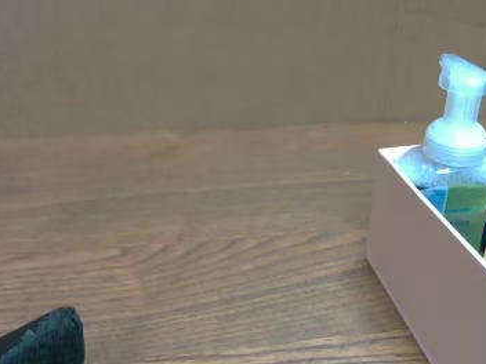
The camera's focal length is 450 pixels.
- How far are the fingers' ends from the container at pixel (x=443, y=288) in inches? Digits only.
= 7.3
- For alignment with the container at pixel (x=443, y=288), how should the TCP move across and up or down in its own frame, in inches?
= right 3.1, then down 4.0
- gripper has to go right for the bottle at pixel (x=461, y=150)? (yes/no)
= Yes
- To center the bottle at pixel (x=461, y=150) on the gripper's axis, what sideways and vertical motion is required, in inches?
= right 4.0, then down 1.8
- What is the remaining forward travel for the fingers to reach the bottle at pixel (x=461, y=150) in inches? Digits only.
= 8.0
